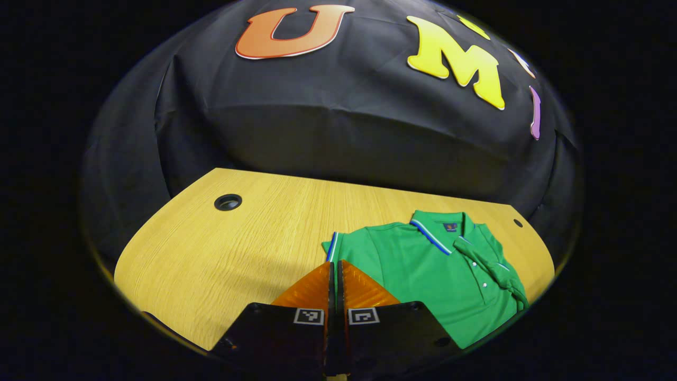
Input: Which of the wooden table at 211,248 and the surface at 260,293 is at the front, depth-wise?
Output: the surface at 260,293
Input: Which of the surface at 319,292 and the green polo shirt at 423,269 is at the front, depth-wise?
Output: the surface at 319,292
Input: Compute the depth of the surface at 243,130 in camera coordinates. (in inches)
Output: 13.3in
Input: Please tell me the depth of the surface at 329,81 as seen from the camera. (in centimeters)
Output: 28.6cm
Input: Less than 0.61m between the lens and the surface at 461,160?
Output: yes
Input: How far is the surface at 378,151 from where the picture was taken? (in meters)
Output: 0.366m
